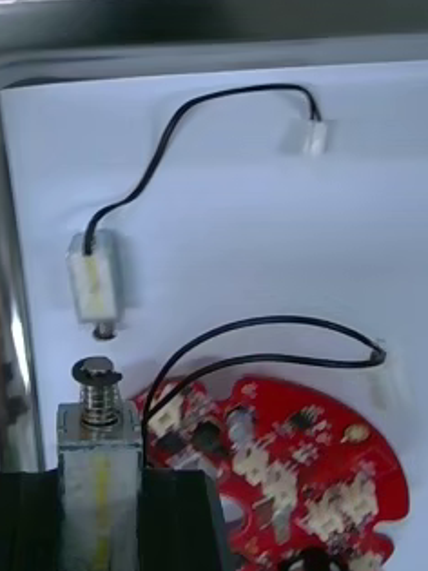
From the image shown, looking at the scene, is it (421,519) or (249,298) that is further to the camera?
(421,519)

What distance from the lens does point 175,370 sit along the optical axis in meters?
0.200

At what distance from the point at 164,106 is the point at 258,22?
4.0 centimetres

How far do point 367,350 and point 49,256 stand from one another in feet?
0.291

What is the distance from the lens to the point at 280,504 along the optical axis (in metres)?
0.208

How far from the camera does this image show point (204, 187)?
17.5 cm

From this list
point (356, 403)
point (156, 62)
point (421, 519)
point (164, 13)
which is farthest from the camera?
point (421, 519)

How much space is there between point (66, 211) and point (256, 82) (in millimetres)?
56

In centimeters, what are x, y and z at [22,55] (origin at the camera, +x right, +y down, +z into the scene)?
(-3.6, -4.4, 12.9)

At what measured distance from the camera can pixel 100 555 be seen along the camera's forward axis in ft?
0.335

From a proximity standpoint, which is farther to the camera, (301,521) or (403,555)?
(403,555)

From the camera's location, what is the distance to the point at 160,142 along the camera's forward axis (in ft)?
0.549

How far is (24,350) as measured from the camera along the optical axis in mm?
191

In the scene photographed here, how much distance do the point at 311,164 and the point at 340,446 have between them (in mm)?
75

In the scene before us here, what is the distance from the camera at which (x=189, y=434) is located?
19.7 centimetres

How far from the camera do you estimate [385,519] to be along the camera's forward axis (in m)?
0.216

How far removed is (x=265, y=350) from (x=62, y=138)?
0.261 feet

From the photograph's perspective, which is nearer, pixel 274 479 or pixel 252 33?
pixel 252 33

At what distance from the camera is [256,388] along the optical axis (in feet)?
0.619

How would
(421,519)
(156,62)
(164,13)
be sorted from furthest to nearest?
(421,519) > (156,62) > (164,13)

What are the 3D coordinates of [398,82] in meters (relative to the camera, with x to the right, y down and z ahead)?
(0.043, -0.047, 0.168)

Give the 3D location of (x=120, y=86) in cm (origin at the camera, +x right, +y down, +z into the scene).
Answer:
(-2.1, -4.6, 16.0)

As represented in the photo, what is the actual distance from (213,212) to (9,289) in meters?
0.056
